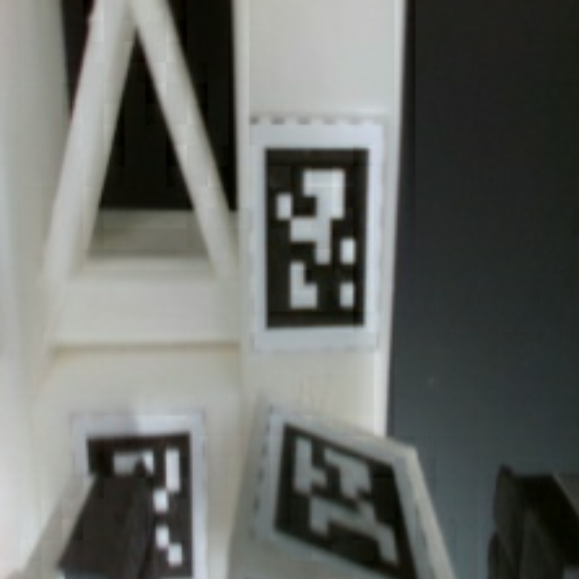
(1) Depth of the spot at pixel [102, 307] from the viewer? Report lengths in cm. Just the number.
Solution: 9.2
(2) What's the z-distance of the spot at pixel [115, 281] from the camera? Report lengths in cm. Just the number.
Solution: 9.1
(3) Length of the straight line joining the spot at pixel [466, 102] and the spot at pixel [115, 281]? Report lengths in cm. Just the number.
Solution: 12.7
(4) Give me the depth of the spot at pixel [125, 414]. Report lengths in cm. Just the number.
Solution: 8.7
(5) How far into the scene is the spot at pixel [281, 94], counting from the camera? Report lengths in cm. Just the number.
Solution: 7.8
